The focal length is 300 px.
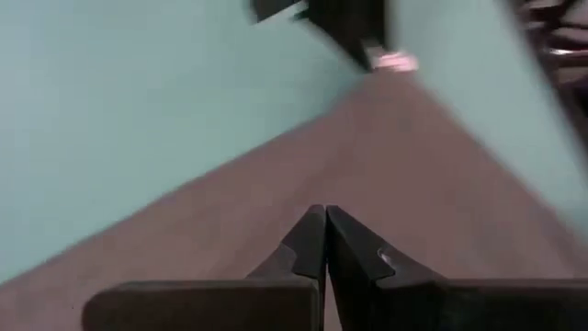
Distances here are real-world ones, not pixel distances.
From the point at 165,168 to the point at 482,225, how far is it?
277 mm

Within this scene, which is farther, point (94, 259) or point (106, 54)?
point (106, 54)

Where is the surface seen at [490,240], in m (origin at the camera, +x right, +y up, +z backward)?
(0.150, -0.056, -0.229)

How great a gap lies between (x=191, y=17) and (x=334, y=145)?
0.859ft

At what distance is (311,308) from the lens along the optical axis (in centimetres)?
3.6

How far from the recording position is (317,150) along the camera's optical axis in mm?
277

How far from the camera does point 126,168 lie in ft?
0.915

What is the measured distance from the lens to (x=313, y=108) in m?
0.301

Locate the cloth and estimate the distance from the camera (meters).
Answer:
(395, 175), 0.260 meters

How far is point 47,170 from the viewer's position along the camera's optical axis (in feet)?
0.924

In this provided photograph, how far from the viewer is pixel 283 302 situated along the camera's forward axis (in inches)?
1.40

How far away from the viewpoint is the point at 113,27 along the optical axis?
376 mm

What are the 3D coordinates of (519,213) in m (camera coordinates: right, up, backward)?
(0.180, -0.037, -0.238)

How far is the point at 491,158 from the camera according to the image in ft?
0.862

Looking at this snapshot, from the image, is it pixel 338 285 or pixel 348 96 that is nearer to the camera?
pixel 338 285

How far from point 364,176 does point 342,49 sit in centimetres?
11.0

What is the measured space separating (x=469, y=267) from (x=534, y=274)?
0.151 ft

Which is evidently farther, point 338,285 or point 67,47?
point 67,47
